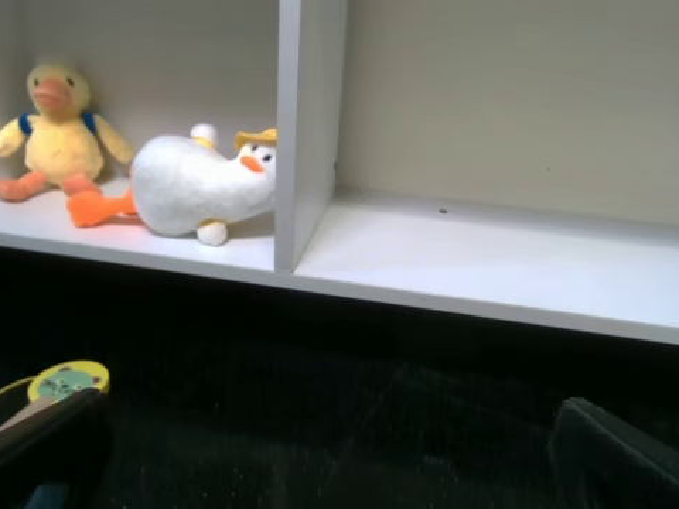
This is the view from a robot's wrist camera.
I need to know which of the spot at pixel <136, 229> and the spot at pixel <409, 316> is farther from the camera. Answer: The spot at pixel <409, 316> is further.
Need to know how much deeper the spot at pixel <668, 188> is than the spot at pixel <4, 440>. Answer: Just about 36.7 cm.
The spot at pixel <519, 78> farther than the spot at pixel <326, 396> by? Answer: It's 7.7 cm deeper.
